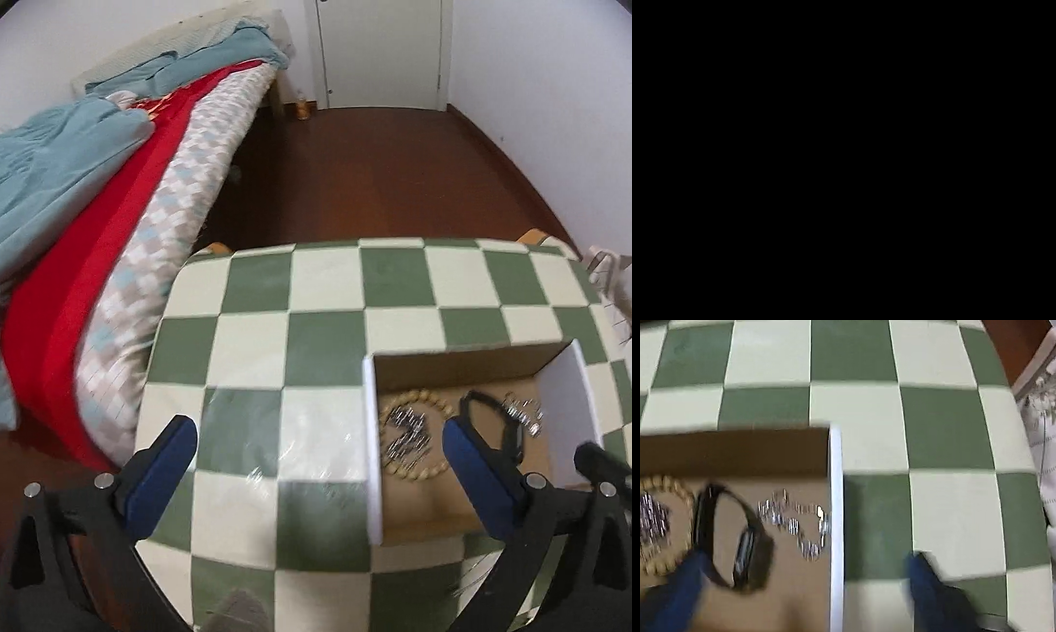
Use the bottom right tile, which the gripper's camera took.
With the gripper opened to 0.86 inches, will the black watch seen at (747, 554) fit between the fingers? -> no
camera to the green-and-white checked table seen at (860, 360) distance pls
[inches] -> Somewhere near 11.1 inches.
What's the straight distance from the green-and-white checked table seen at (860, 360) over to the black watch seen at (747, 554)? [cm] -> Looks like 19.1 centimetres.
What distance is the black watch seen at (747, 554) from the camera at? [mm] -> The camera is 194 millimetres from the black watch seen at (747, 554).
